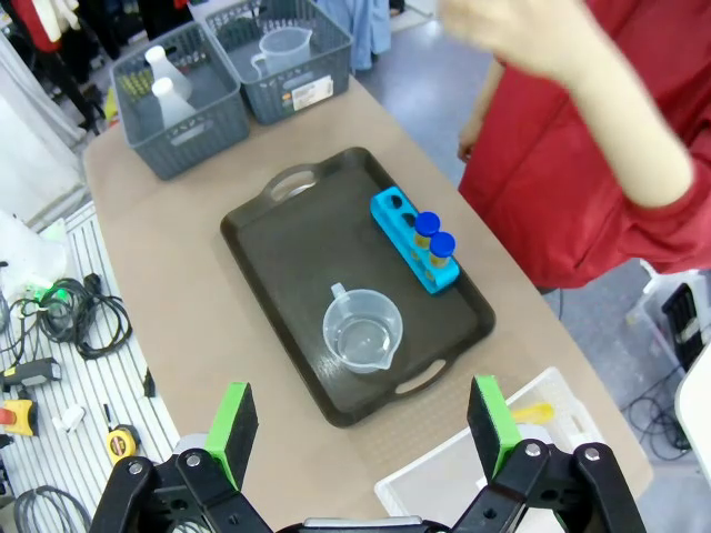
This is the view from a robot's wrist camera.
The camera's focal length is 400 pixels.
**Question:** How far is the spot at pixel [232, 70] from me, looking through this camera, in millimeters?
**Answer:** The spot at pixel [232, 70] sits about 636mm away.

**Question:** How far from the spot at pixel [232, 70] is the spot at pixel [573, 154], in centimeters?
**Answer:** Best guess: 57.4cm.

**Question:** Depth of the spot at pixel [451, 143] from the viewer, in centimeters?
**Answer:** Approximately 181.6cm.

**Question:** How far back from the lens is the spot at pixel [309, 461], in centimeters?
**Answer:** Its depth is about 52.8cm.

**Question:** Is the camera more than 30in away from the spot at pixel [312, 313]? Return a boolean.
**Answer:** False

